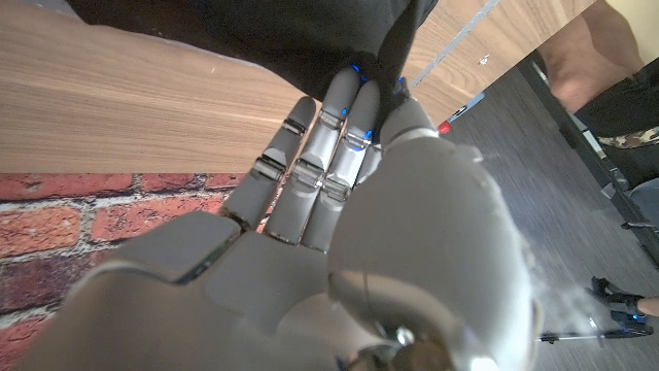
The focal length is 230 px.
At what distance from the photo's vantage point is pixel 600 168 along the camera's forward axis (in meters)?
1.14

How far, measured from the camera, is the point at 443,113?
22.27 inches

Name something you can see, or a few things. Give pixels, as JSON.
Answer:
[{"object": "apron", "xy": [396, 41]}, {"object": "person", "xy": [609, 62]}]

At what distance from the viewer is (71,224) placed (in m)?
0.33

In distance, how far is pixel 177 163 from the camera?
409 mm

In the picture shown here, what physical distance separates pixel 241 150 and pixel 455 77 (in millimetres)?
441

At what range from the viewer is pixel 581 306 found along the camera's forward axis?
1211 millimetres

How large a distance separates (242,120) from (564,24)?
0.60 metres

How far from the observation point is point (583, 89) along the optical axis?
668mm

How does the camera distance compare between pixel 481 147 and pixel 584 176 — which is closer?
pixel 584 176

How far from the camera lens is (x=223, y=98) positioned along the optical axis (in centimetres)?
32.3

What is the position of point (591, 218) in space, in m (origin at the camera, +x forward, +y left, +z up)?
(1.167, -1.316, -0.120)

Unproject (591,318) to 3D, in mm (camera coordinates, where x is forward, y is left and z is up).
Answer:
(1189, -1340, -601)

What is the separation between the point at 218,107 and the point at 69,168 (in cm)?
24.1

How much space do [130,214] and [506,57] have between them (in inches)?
28.72

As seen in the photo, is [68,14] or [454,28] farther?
[454,28]

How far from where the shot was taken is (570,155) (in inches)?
47.66
